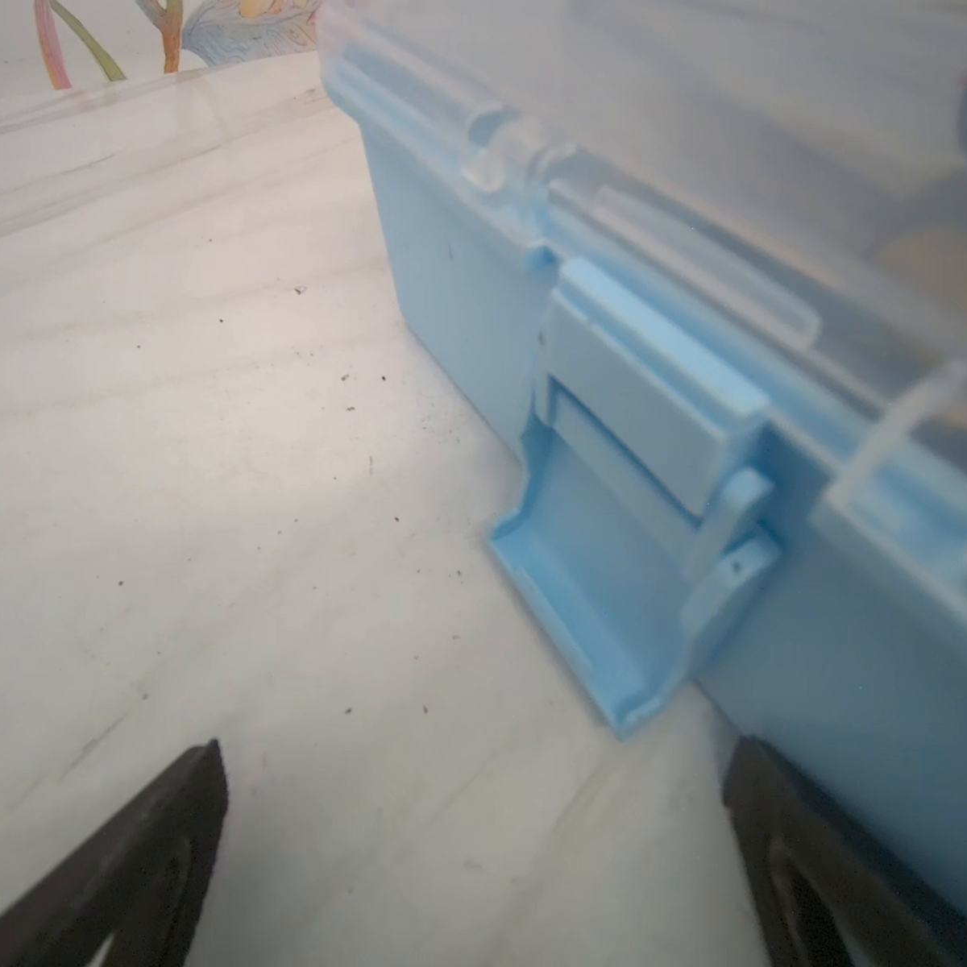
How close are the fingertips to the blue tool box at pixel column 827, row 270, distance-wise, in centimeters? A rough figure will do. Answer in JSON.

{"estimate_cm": 9}

